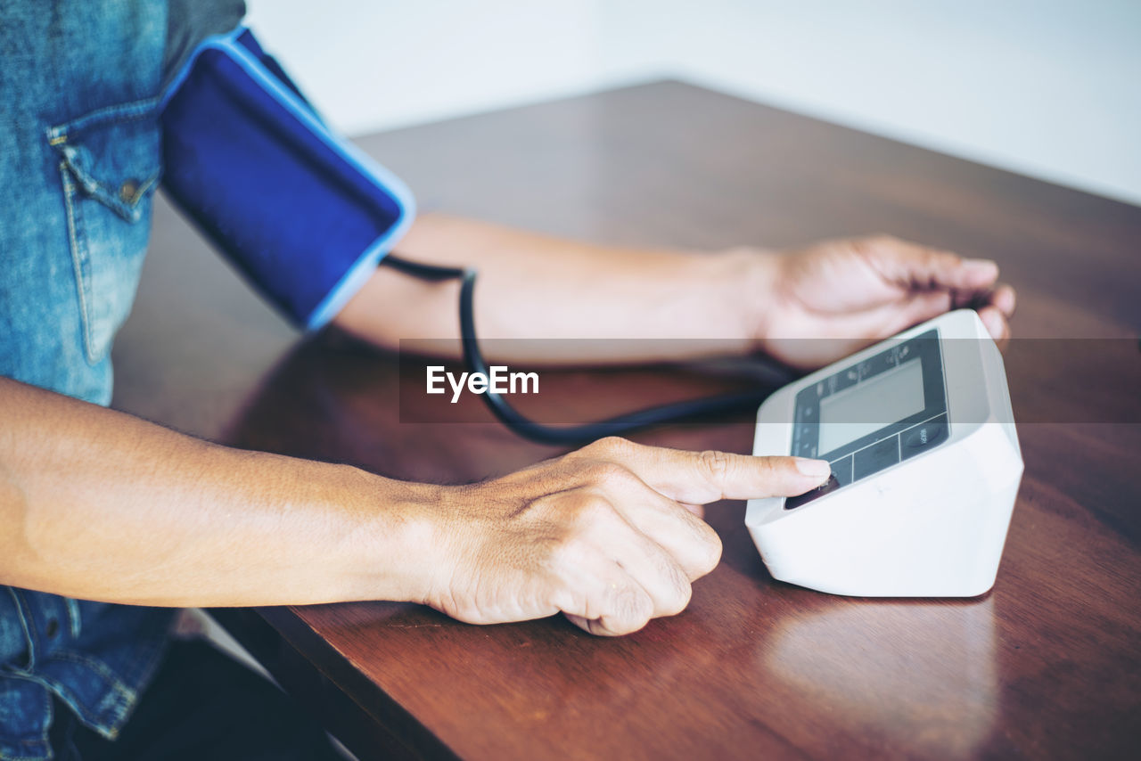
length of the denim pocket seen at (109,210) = 12.3 cm
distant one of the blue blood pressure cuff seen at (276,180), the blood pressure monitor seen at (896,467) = the blue blood pressure cuff
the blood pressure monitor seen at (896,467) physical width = 10.5 cm
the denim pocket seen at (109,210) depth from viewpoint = 59.5 cm
